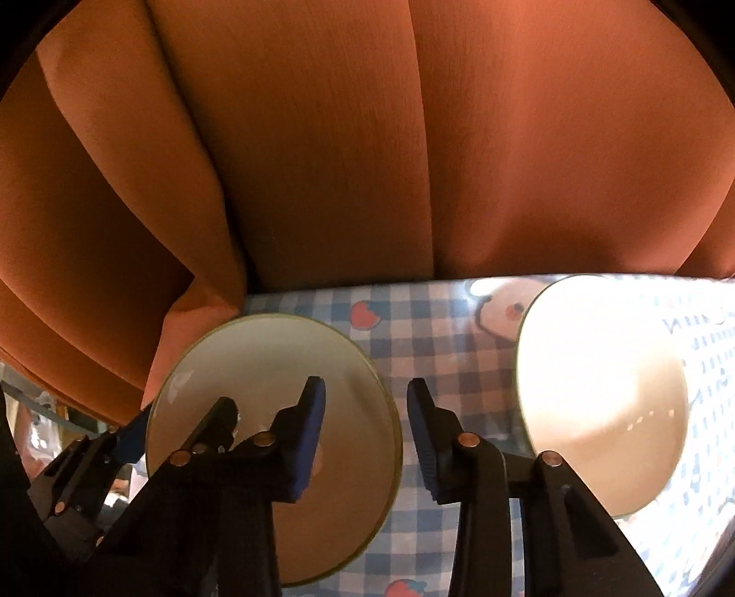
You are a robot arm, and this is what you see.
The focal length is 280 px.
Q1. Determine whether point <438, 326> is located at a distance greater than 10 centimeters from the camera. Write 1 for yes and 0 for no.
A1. 1

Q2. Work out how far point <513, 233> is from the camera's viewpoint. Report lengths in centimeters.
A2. About 17.7 centimeters

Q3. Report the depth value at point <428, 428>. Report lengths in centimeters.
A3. About 8.3 centimeters

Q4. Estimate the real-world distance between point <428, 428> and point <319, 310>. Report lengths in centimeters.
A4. About 15.0 centimeters

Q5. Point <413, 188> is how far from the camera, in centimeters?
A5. About 14.0 centimeters

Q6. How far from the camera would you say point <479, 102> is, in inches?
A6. About 3.9 inches

